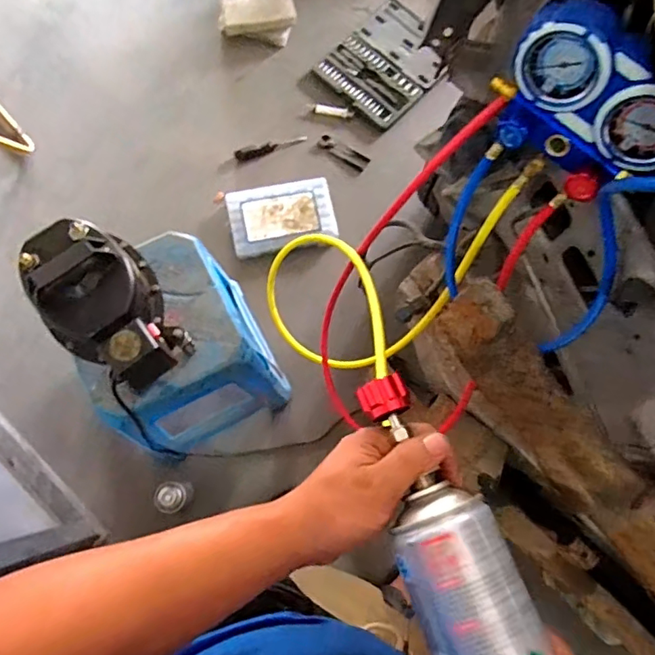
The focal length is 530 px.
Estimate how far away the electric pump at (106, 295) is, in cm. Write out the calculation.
Edge pixels: (43, 229), (156, 380)
Actual size across the line of sight ≈ 26.4 cm
Apparent size = √((156 − 43)² + (380 − 229)²) = 189 px
Distance = focal length × actual size ÷ apparent size = 530 × 26.4 ÷ 189 = 74.0 cm
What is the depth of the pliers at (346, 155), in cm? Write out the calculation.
Edge pixels: (320, 138), (366, 166)
Actual size across the line of sight ≈ 15.8 cm
Apparent size = √((366 − 320)² + (166 − 138)²) = 54 px
Distance = focal length × actual size ÷ apparent size = 530 × 15.8 ÷ 54 = 155.1 cm
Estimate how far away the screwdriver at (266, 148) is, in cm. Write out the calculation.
Edge pixels: (234, 158), (307, 136)
Actual size across the line of sight ≈ 21.6 cm
Apparent size = √((307 − 234)² + (158 − 136)²) = 76 px
Distance = focal length × actual size ÷ apparent size = 530 × 21.6 ÷ 76 = 150.6 cm
